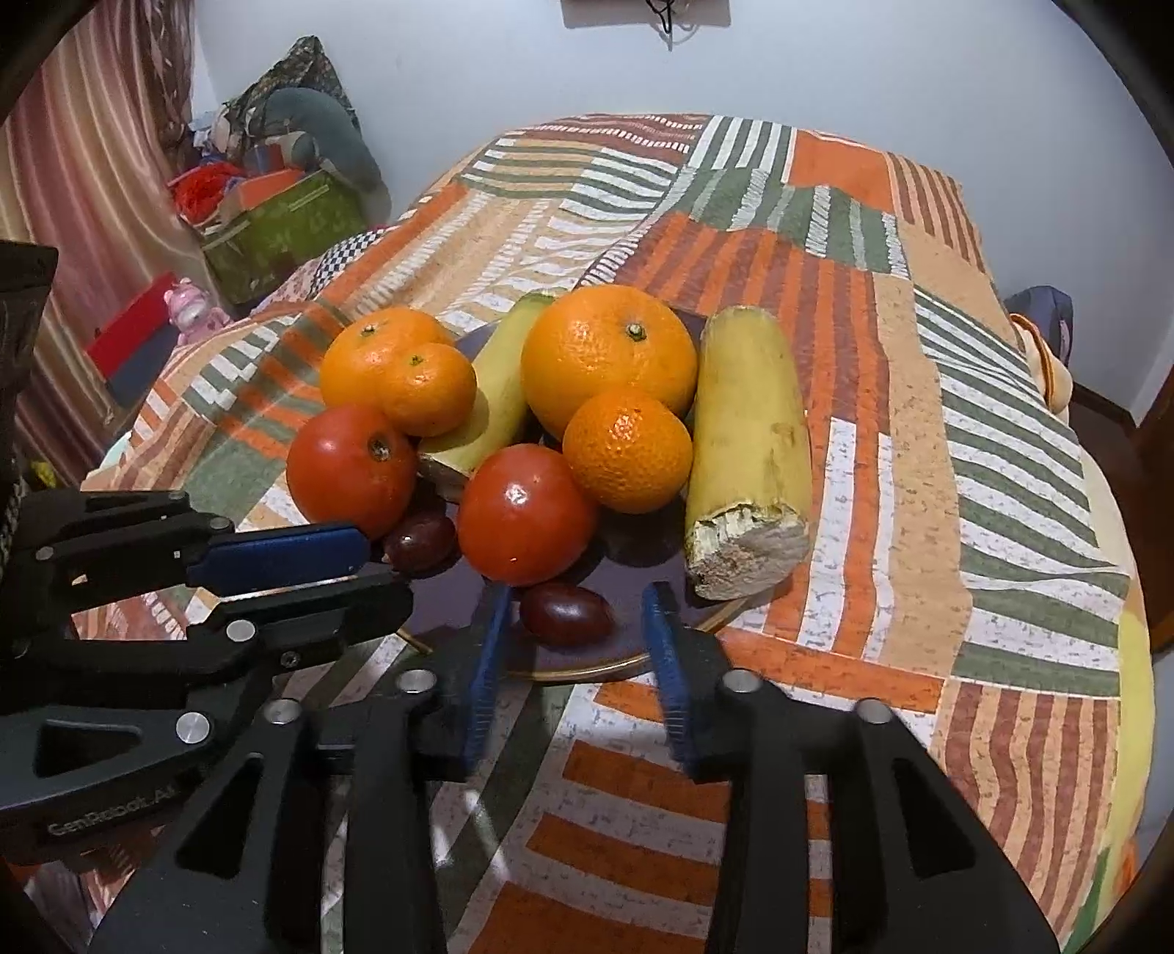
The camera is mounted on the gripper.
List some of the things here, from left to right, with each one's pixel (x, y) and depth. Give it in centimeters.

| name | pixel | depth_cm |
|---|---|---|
| green storage box | [250, 256] | 99.2 |
| red tomato | [349, 463] | 13.4 |
| orange fruit | [350, 369] | 16.4 |
| orange fruit | [429, 389] | 14.1 |
| red tomato | [523, 519] | 12.8 |
| orange fruit | [592, 340] | 14.6 |
| dark purple plate | [626, 554] | 15.2 |
| orange fruit | [627, 450] | 11.9 |

